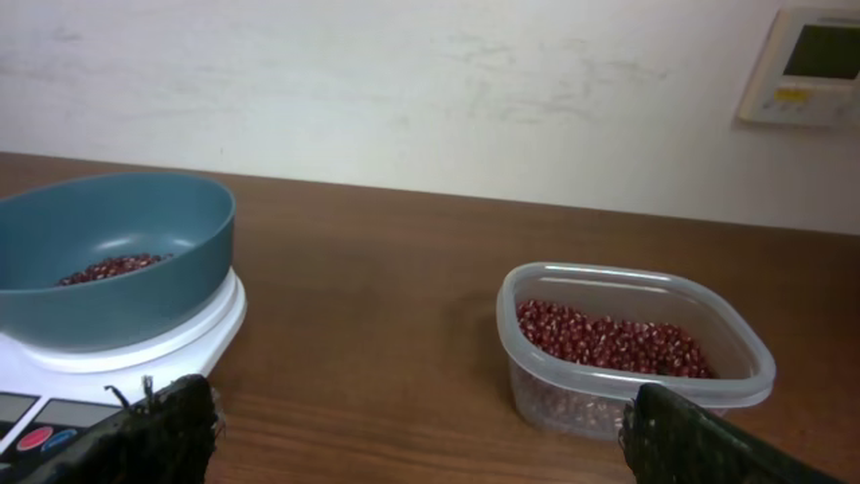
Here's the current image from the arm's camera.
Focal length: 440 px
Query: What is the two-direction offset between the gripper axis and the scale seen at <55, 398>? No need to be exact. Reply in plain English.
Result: Aligning the claw with the scale seen at <55, 398> in the tool frame takes 23 cm to the left and 13 cm down.
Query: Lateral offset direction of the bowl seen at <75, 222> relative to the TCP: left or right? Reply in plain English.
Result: To reach the bowl seen at <75, 222>, the hand has to go left.
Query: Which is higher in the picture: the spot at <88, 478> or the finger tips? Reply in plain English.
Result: In the picture, the finger tips appear higher than the spot at <88, 478>.
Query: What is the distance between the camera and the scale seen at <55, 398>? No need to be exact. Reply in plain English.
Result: The scale seen at <55, 398> has a depth from the camera of 26 cm.
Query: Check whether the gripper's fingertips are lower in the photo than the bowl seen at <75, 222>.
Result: Yes.
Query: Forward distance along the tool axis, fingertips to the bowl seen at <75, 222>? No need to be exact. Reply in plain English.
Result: The fingertips would come level with the bowl seen at <75, 222> after a forward move of 24 cm.
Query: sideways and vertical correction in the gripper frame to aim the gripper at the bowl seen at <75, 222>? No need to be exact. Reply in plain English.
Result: The in-plane displacement from the gripper axis to the bowl seen at <75, 222> amounts to 28 cm to the left and 6 cm down.
